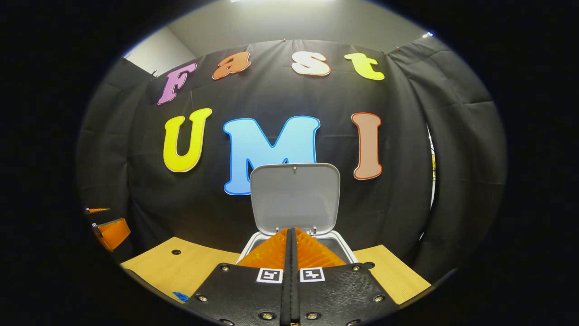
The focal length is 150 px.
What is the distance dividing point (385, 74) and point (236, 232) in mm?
1116

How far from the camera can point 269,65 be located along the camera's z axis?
19.27 inches

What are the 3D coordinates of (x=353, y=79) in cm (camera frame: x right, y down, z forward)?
(28.2, -45.1, 48.8)

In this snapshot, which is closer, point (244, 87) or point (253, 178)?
point (253, 178)

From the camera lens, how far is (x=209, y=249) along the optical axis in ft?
1.67

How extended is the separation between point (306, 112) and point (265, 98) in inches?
6.40

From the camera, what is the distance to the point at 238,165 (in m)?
0.46

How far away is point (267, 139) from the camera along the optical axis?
0.46 metres

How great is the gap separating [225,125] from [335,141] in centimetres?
39.5

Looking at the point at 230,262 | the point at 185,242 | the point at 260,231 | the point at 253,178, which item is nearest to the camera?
the point at 253,178

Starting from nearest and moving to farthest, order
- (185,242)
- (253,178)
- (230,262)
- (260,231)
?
1. (253,178)
2. (260,231)
3. (230,262)
4. (185,242)

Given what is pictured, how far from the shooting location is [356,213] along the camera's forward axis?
50.7 centimetres

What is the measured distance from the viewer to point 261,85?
0.48 metres

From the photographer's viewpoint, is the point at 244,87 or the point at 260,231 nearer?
the point at 260,231

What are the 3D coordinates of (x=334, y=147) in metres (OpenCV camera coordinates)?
(0.152, -0.081, 0.480)

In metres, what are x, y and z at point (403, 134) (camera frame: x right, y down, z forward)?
(0.490, -0.165, 0.475)

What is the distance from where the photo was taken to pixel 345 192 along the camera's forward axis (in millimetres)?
497

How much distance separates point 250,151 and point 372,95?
1.894ft

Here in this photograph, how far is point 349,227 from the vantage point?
1.671 ft

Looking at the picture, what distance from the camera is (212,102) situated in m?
0.48

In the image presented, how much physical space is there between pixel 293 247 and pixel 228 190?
0.43m

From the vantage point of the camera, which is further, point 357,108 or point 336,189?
point 357,108

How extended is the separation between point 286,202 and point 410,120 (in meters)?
0.67
